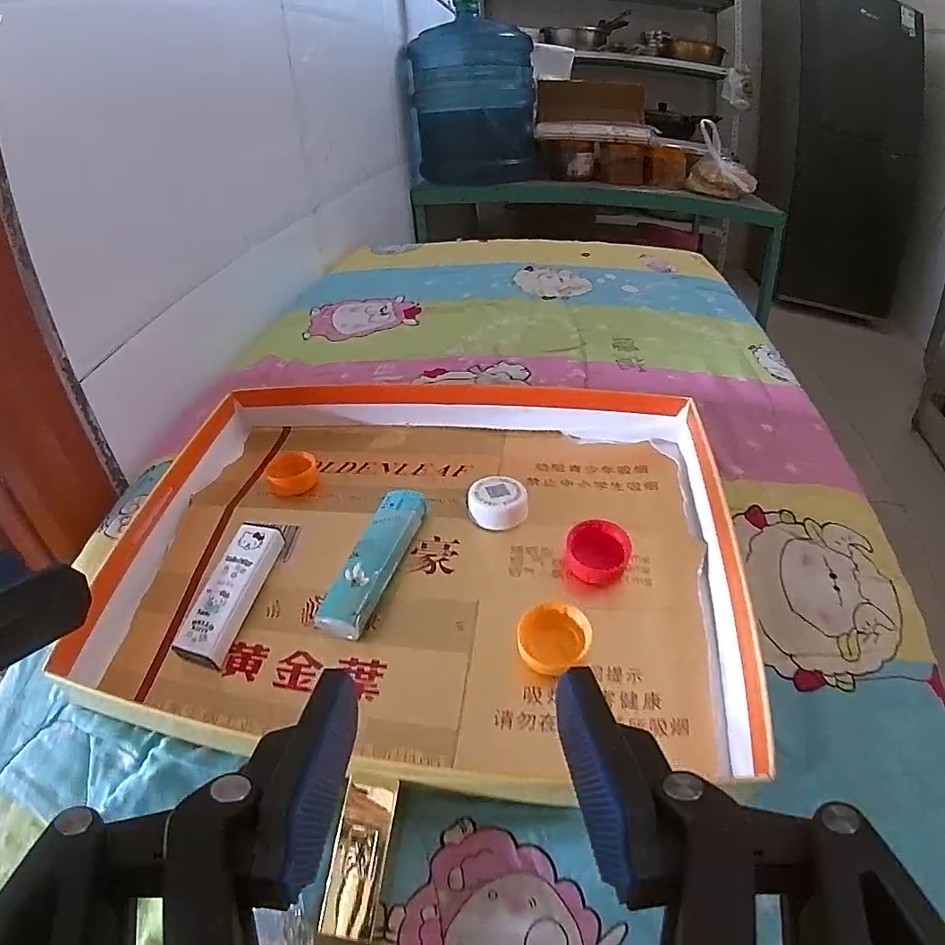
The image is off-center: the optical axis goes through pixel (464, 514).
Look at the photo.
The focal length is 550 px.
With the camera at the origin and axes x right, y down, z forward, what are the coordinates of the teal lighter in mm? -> (-51, 31, 231)
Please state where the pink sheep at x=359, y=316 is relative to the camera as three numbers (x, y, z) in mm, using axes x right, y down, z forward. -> (-100, -217, 500)
